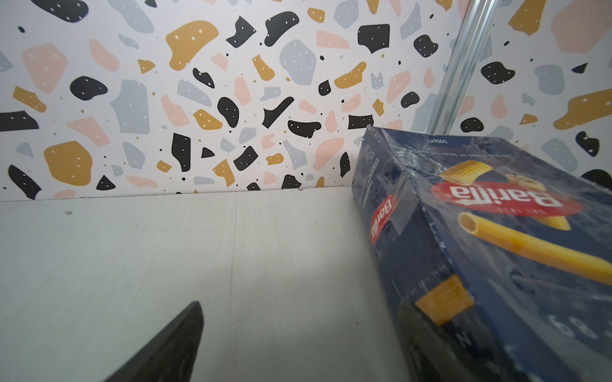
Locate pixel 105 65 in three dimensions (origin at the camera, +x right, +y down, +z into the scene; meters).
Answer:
(-0.248, -0.147, 0.272)

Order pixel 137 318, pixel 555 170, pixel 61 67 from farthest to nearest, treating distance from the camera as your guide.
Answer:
pixel 61 67
pixel 555 170
pixel 137 318

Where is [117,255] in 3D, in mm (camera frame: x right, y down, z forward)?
(-131, 45, 153)

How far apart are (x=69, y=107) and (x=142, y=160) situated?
0.098 m

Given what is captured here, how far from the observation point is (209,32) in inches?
11.25

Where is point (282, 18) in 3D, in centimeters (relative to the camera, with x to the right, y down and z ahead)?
(-2.6, -22.2, 30.0)

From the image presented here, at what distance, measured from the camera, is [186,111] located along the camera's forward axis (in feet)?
1.050

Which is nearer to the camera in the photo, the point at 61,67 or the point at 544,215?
the point at 544,215

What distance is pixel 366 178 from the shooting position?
18.0 centimetres

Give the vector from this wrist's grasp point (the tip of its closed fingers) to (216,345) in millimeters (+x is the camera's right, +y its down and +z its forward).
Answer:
(-43, 26, 17)

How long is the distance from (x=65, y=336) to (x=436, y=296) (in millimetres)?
180

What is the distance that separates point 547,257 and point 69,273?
0.849 ft

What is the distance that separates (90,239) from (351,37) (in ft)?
1.277

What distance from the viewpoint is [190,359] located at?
0.273ft

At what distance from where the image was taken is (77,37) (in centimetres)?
25.4

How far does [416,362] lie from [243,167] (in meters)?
0.350

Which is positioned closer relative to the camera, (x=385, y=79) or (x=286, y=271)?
(x=286, y=271)

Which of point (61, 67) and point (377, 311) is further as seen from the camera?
point (61, 67)

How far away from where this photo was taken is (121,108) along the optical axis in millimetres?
297

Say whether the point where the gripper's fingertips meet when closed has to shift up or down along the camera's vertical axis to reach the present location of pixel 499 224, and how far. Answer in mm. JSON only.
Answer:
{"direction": "up", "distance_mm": 34}

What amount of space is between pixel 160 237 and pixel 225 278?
0.070 m

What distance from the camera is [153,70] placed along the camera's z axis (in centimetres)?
28.8

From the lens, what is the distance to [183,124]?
326 mm

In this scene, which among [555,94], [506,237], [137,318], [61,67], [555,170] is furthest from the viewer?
[555,94]

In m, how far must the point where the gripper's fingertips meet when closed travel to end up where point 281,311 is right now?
0.040

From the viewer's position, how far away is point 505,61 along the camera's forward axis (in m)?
0.339

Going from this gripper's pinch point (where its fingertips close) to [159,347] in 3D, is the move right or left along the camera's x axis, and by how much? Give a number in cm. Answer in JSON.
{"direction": "left", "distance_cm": 4.4}
